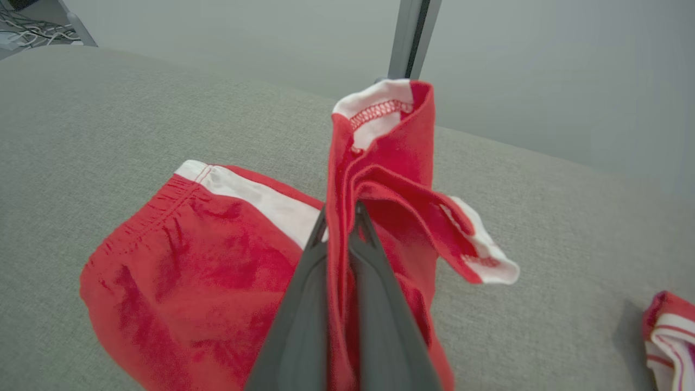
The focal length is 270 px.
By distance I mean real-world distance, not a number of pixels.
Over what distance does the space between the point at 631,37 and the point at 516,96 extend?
16.9 centimetres

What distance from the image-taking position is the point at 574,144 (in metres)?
0.515

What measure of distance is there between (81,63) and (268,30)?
13.51 inches

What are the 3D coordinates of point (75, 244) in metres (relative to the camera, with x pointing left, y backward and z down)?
(0.209, -0.199, 0.041)

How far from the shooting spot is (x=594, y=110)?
456 mm

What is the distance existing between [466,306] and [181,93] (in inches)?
14.90

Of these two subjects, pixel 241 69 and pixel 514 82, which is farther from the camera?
pixel 241 69

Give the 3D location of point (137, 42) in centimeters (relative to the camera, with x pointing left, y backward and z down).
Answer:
(61.4, -76.6, -44.2)

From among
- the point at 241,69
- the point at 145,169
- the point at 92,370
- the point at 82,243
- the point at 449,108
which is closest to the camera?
the point at 92,370

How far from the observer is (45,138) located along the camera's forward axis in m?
0.266

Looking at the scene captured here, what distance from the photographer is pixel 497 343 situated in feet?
0.564

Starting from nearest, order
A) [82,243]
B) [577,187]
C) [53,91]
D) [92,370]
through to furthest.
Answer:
[92,370]
[82,243]
[577,187]
[53,91]

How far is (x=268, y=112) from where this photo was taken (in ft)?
1.016

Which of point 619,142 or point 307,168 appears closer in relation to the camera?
point 307,168

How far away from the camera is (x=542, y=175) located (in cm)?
27.5

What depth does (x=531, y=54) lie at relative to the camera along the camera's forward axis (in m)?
0.433

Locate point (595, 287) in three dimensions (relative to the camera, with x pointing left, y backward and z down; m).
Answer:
(-0.195, -0.199, 0.074)

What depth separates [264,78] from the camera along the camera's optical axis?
0.686m

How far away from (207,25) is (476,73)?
61.5 cm

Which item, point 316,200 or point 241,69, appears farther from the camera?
point 241,69

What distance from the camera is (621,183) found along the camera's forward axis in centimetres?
27.9

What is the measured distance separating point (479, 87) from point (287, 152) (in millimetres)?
428

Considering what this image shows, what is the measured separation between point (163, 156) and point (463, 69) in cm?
50.2
